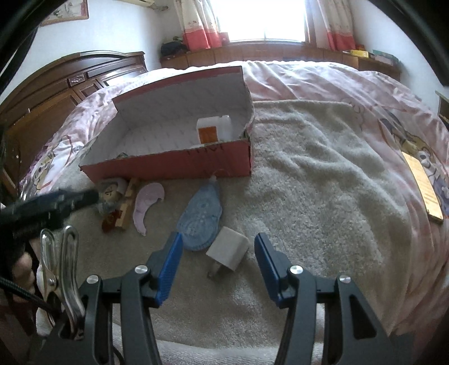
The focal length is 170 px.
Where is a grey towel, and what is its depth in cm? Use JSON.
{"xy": [309, 196], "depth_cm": 16.6}
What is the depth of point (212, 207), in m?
0.169
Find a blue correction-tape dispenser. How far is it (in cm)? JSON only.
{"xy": [201, 219], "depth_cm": 16.4}
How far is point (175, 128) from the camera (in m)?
0.294
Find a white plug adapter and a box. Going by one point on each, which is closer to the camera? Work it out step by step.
White plug adapter: at (229, 248), depth ≈ 13.1 cm
Box: at (168, 166), depth ≈ 19.5 cm
Comparison: 13.1 < 19.5
Closer: white plug adapter
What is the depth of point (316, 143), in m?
0.204
